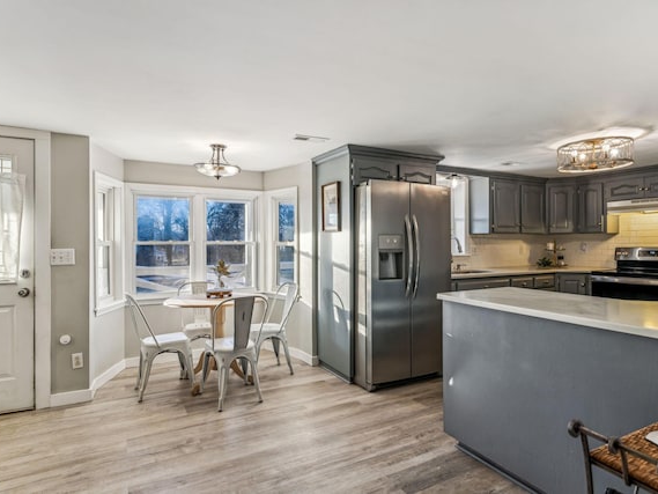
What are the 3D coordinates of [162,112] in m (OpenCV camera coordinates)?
(-1.14, -0.92, 2.68)

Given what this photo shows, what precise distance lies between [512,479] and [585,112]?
7.85 feet

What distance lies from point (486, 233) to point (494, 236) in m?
0.49

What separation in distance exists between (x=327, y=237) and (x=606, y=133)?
2.54 meters

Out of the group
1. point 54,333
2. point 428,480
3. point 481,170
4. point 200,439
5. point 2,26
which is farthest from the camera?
point 481,170

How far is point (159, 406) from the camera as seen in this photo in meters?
3.21

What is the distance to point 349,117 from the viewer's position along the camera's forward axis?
284 cm

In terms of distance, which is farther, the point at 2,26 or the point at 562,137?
the point at 562,137

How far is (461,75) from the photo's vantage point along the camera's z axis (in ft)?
7.08

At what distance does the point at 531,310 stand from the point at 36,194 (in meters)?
3.59

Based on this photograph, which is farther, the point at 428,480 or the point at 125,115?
the point at 125,115

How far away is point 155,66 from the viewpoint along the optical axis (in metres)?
1.97

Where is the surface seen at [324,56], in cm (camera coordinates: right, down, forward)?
(-2, -91, 190)

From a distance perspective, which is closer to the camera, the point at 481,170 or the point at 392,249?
the point at 392,249

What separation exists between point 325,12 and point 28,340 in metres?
3.29

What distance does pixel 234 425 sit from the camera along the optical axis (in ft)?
9.51

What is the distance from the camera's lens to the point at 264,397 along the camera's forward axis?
11.2 ft

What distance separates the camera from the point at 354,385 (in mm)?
3731

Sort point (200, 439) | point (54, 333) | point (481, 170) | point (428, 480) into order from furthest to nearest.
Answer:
point (481, 170), point (54, 333), point (200, 439), point (428, 480)

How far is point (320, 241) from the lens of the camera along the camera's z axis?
13.8ft

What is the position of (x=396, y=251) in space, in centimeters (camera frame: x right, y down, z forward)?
(62, 4, 372)

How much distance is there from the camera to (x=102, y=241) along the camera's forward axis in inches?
154

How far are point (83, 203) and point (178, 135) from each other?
0.99 m
